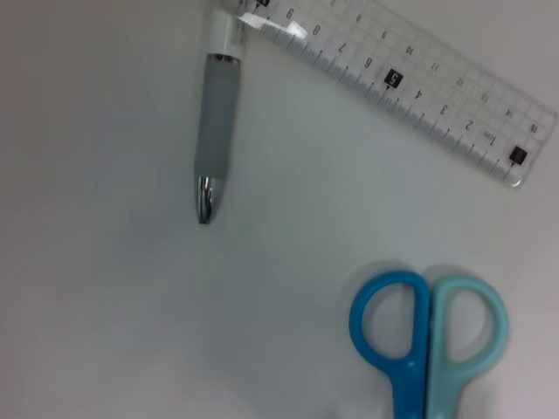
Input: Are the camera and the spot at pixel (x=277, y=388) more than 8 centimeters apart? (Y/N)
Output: Y
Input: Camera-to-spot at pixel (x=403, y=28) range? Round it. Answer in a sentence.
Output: The spot at pixel (x=403, y=28) has a depth from the camera of 18 centimeters.
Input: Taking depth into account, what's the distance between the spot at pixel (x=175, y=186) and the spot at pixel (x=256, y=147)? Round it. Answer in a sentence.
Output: The straight-line distance between the spot at pixel (x=175, y=186) and the spot at pixel (x=256, y=147) is 3 centimeters.
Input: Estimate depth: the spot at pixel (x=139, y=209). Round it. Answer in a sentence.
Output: In camera coordinates, the spot at pixel (x=139, y=209) has a depth of 18 centimeters.
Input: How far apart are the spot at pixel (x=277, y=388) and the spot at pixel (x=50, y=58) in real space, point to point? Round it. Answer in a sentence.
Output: distance from the spot at pixel (x=277, y=388) to the spot at pixel (x=50, y=58) is roughly 14 centimeters
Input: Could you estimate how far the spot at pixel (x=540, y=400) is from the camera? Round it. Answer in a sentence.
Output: The distance between the lens and the spot at pixel (x=540, y=400) is 18 centimeters.
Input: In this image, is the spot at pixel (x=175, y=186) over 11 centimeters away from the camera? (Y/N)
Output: Y
